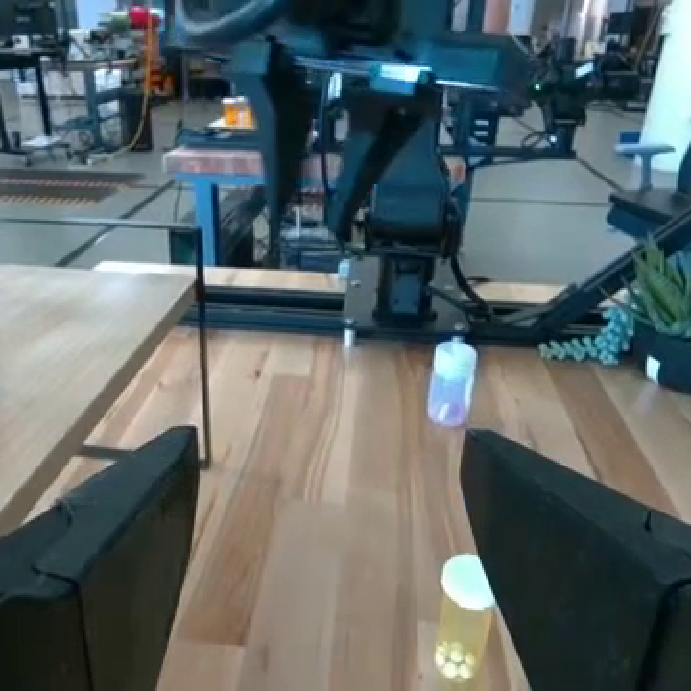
In a nearest-first ordering of the yellow bottle located at column 467, row 607 and the small pink bottle located at column 450, row 392 by distance from the camera, would placing the small pink bottle located at column 450, row 392 second be correct or wrong? Answer in JSON.
Answer: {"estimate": "correct"}
From the camera's perspective, should a hand pushing the small pink bottle located at column 450, row 392 sideways away from the gripper start on its right or left side? Answer in JSON.
Answer: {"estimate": "left"}
Of the two upright gridlines in a rule-of-thirds overlay, which one, right or left, is closer to the yellow bottle located at column 467, row 607? Answer in JSON.
Answer: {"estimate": "right"}
